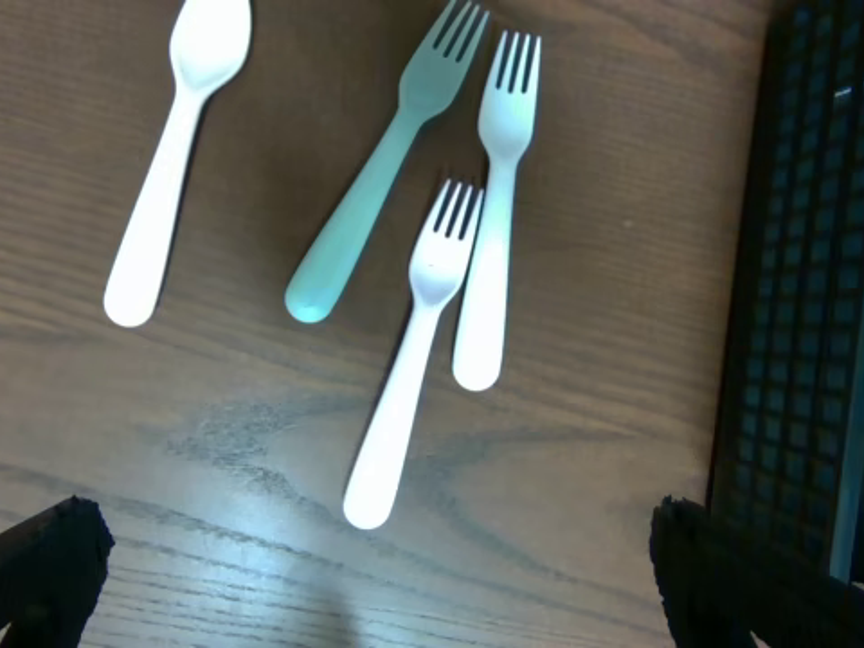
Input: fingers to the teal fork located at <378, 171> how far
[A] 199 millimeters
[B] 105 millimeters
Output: [A]
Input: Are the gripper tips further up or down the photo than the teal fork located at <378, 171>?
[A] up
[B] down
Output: [B]
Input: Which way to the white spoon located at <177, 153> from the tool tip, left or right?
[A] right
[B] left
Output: [B]
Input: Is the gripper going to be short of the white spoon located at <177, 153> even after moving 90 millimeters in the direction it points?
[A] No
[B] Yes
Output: [B]
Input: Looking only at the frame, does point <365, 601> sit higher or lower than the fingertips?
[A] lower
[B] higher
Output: [A]
